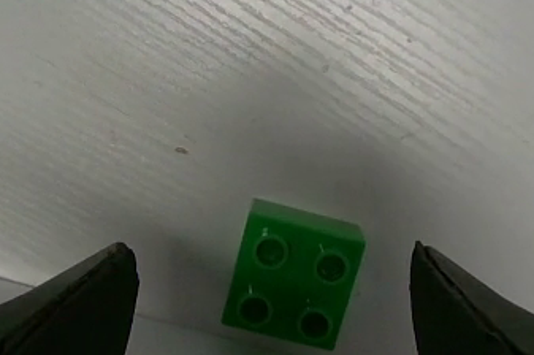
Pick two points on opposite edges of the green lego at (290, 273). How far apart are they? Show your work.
Physical span ≈ 3.1 cm
Endpoints: (236, 260), (351, 289)
Span in the image = √((351 − 236)² + (289 − 260)²) = 119 px
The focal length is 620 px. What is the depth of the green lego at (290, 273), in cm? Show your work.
Depth = focal length × physical span / span in the image = 620 × 3.1 / 119 = 16.2 cm
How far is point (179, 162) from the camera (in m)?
0.175
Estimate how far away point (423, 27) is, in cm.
16.9
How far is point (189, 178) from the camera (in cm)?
17.6
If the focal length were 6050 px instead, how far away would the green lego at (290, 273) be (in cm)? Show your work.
Depth = focal length × physical span / span in the image = 6050 × 3.1 / 119 = 157.6 cm
